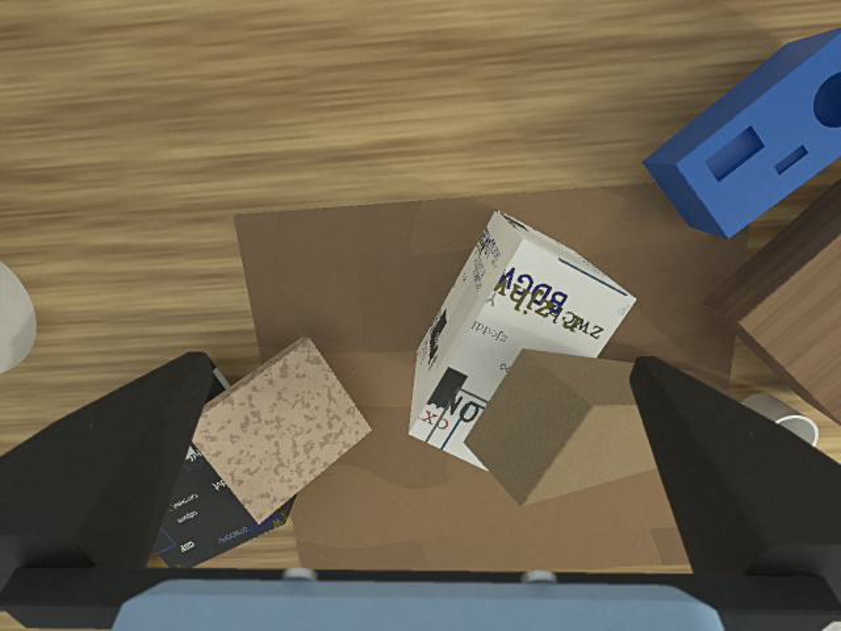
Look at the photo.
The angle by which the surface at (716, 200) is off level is 0 degrees.
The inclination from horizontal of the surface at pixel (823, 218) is 90 degrees.
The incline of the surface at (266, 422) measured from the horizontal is 34 degrees.
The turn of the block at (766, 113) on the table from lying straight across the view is 42 degrees.
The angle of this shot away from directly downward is 19 degrees.
